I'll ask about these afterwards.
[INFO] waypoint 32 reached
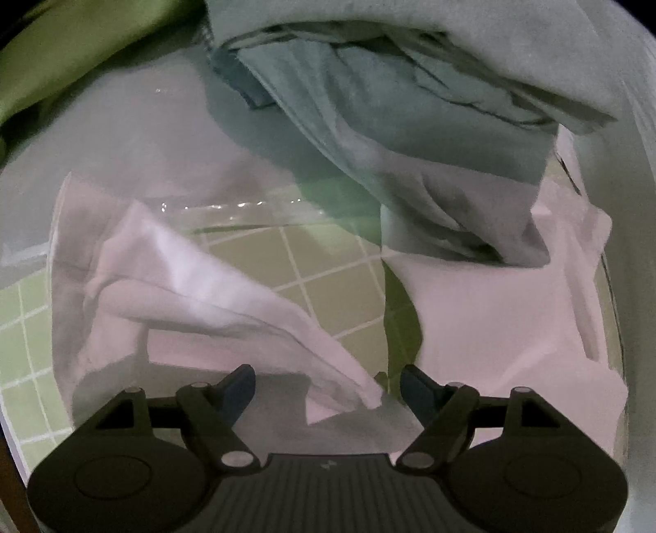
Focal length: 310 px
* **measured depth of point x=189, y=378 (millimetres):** 127
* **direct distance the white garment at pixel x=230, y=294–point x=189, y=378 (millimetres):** 44
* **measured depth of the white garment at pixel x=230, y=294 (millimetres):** 137
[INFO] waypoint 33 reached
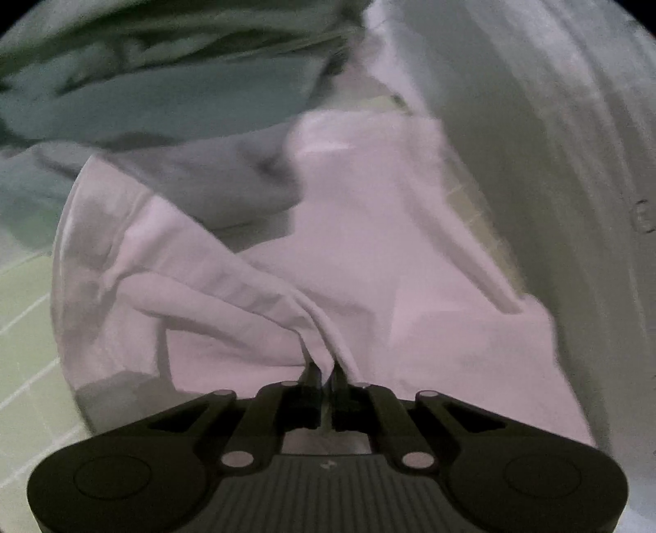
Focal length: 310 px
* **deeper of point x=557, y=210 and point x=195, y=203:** point x=557, y=210
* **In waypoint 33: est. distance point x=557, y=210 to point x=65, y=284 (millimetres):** 406
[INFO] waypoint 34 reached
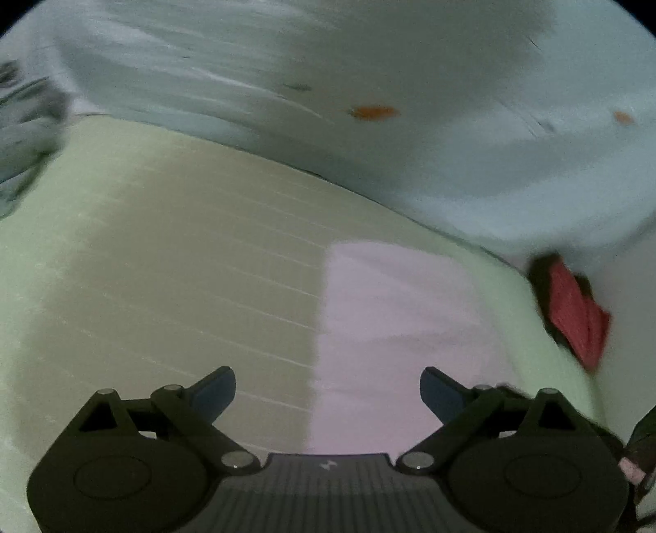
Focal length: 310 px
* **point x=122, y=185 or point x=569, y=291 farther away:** point x=569, y=291
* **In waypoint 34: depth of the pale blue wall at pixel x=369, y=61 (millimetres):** 347
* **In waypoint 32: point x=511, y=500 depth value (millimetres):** 40
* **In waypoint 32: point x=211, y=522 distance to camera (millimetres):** 39
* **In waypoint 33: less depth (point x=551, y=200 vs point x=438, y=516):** point x=438, y=516
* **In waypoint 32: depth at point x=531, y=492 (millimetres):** 41
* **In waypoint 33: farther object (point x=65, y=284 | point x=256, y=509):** point x=65, y=284
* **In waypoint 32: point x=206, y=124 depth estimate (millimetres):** 160
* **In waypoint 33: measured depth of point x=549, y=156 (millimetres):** 233
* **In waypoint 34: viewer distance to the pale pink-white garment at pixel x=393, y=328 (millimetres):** 374
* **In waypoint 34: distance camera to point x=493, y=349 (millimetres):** 432
